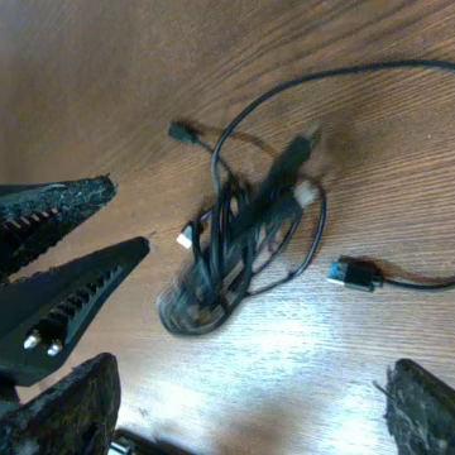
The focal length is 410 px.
Left or right of the claw is the plug @ (x=357, y=274)?
Right.

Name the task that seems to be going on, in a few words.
Handling tangled cables

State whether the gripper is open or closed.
Open

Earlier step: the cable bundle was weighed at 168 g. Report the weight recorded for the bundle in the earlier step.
The recorded weight was 168 g.

how far away is the plug @ (x=357, y=274) from the camera in this shot
24 cm or so.

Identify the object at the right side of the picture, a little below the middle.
It is a black cable ending in a USB connector with a blue part.

